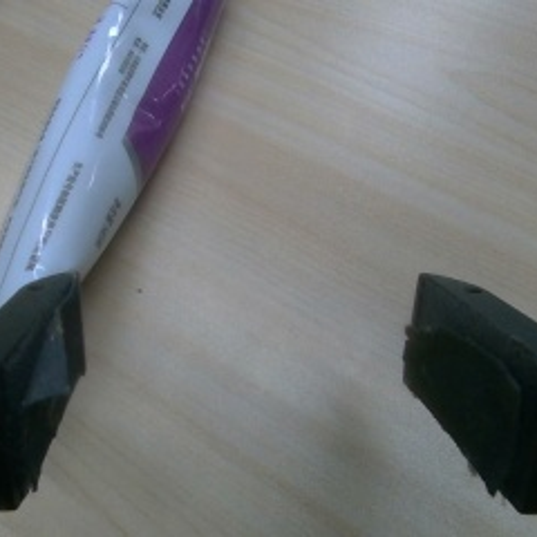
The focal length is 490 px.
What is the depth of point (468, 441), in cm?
7.8
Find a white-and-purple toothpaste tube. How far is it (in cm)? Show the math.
Pixel: (119, 106)
Edge pixels: (35, 148), (138, 193)
Size in the image = sqrt((138 - 35)^2 + (193 - 148)^2) = 112 px
Physical size: about 3.0 cm
Depth = focal length * physical size / size in the image = 490 * 3.0 / 112 = 13.1 cm
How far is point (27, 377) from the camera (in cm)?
6.7
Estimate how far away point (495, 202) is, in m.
0.15
